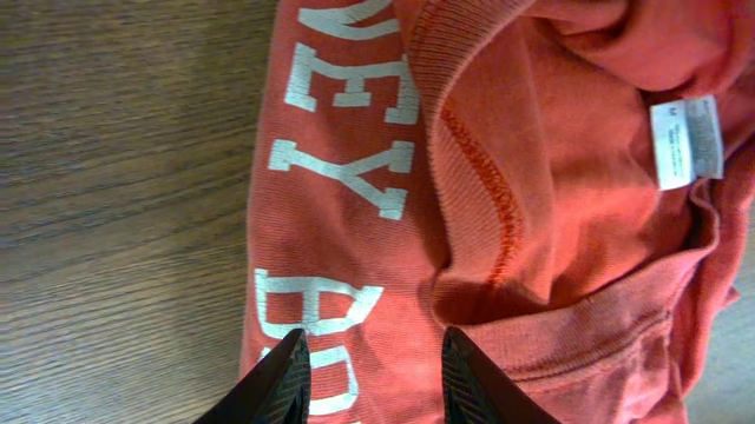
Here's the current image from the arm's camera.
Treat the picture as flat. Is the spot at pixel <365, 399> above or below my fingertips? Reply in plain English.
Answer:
In the picture, the spot at pixel <365, 399> is below the fingertips.
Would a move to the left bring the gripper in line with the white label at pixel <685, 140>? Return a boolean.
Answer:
False
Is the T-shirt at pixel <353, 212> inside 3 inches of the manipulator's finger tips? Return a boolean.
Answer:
True
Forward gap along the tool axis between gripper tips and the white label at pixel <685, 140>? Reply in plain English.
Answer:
The axial distance from the jaws to the white label at pixel <685, 140> is 7.5 centimeters.
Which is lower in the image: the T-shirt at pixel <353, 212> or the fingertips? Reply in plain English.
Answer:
The fingertips are lower in the image.
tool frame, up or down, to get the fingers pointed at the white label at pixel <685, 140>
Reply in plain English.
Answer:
In the tool frame, pointing straight at the white label at pixel <685, 140> requires the gripper to move up.
